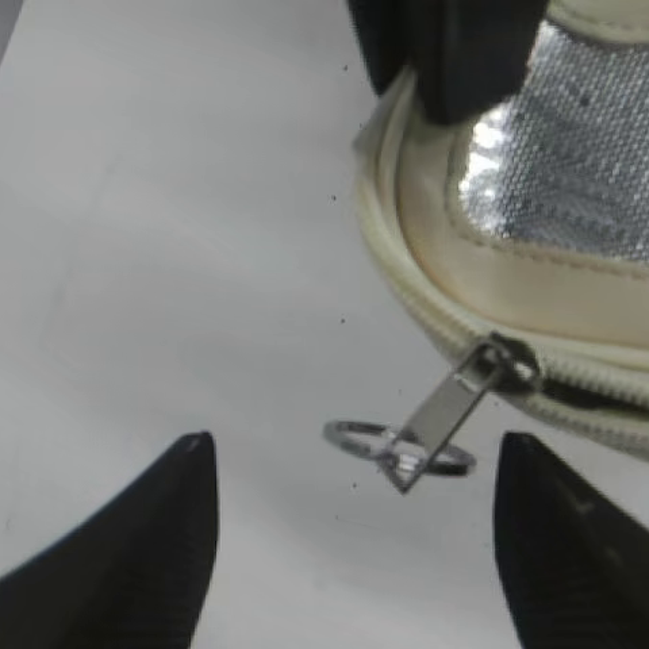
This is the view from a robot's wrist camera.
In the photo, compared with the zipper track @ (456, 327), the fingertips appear lower.
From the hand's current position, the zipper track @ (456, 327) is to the right.
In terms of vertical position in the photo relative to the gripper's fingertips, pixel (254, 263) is further up.
